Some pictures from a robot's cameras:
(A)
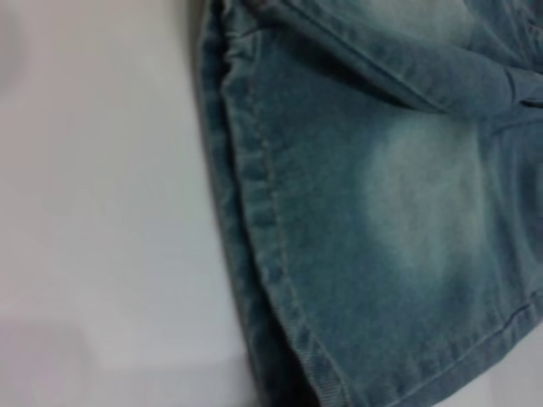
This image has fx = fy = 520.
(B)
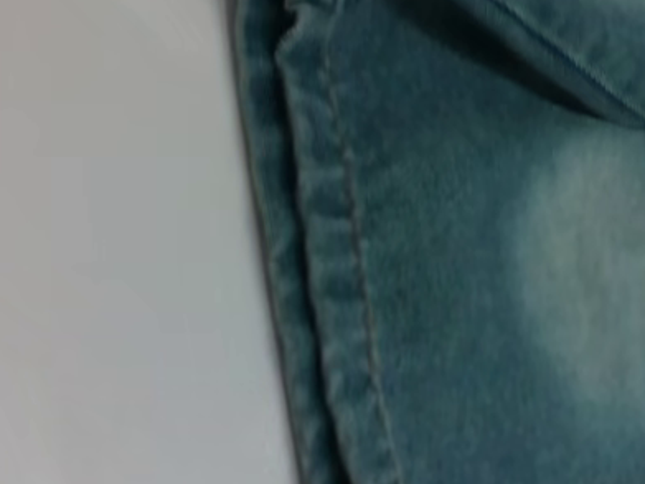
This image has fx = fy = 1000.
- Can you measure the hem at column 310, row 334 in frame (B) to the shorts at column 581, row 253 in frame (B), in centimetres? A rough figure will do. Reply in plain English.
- From the hem at column 310, row 334 in frame (B) to the shorts at column 581, row 253 in frame (B) it is 12 centimeters.
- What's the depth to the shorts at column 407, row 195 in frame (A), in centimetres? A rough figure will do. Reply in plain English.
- The camera is separated from the shorts at column 407, row 195 in frame (A) by 28 centimeters.
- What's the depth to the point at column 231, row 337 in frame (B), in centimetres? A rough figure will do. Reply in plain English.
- The camera sees the point at column 231, row 337 in frame (B) at a depth of 20 centimeters.
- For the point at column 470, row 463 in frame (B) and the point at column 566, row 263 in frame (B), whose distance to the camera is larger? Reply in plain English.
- Comparing the point at column 566, row 263 in frame (B) and the point at column 470, row 463 in frame (B), the more distant object is the point at column 566, row 263 in frame (B).
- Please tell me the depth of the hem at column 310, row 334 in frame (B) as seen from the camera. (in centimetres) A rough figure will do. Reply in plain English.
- The photo places the hem at column 310, row 334 in frame (B) at a depth of 21 centimeters.
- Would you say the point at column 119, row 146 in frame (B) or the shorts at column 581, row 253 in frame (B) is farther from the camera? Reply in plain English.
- Between the point at column 119, row 146 in frame (B) and the shorts at column 581, row 253 in frame (B), the object deeper in the scene is the shorts at column 581, row 253 in frame (B).
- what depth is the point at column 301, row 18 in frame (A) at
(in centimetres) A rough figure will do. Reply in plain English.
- Looking through the camera, the point at column 301, row 18 in frame (A) is about 20 centimeters away.
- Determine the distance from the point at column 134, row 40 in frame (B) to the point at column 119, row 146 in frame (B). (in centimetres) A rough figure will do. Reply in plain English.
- The estimated distance from the point at column 119, row 146 in frame (B) to the point at column 134, row 40 in frame (B) is 2 centimeters.
